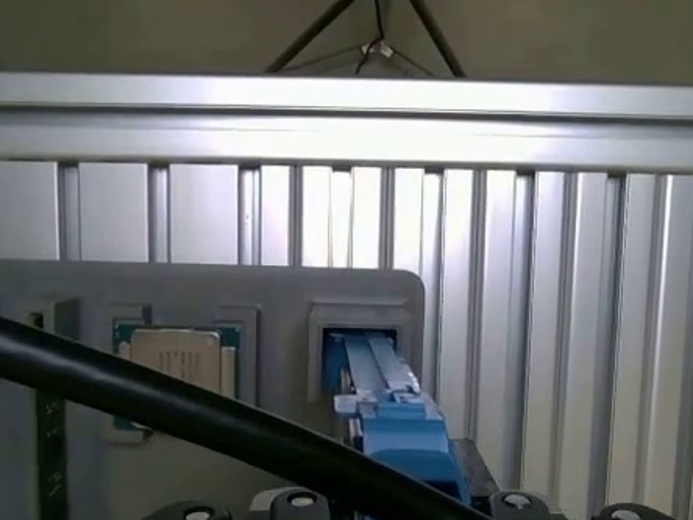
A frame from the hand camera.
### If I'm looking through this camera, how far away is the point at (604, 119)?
0.274 m

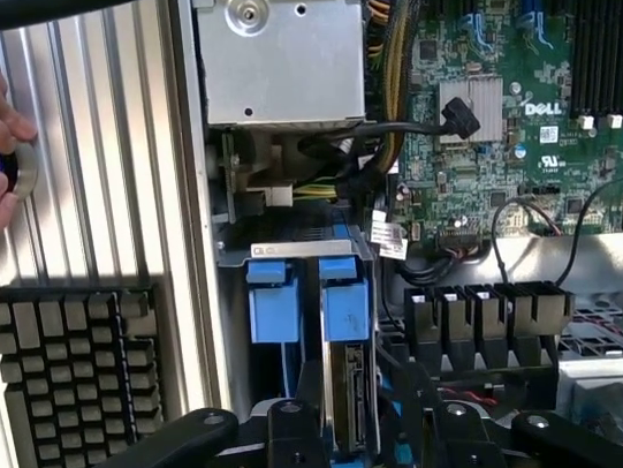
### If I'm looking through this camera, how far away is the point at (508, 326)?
0.275 m

